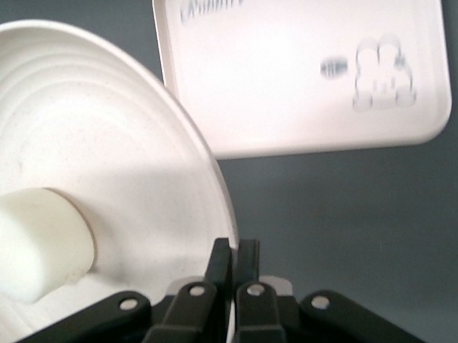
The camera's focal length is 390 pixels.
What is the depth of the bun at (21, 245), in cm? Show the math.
Real span ≈ 5.4 cm
Opposite edges: (7, 194), (38, 300)
Span in the image = √((38 - 7)² + (300 - 194)²) = 110 px
Distance = focal length · real span / span in the image = 390 · 5.4 / 110 = 19.1 cm
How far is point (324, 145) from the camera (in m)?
0.40
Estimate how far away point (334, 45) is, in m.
0.39
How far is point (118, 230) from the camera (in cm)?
19.8
